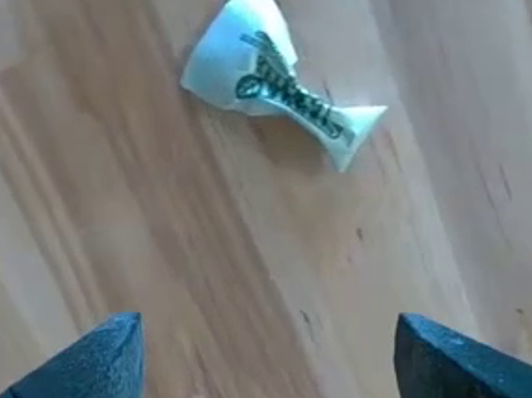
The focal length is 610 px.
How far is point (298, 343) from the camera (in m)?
0.207
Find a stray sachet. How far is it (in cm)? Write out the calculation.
Position in the image: (240, 75)
Endpoints: (209, 29), (367, 137)
Size in pixels = √((367 - 209)² + (137 - 29)²) = 191 px
Actual size ≈ 5.5 cm
Distance from the camera = focal length × actual size / size in pixels = 610 × 5.5 / 191 = 17.6 cm
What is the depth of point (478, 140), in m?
0.192
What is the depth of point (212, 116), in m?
0.180
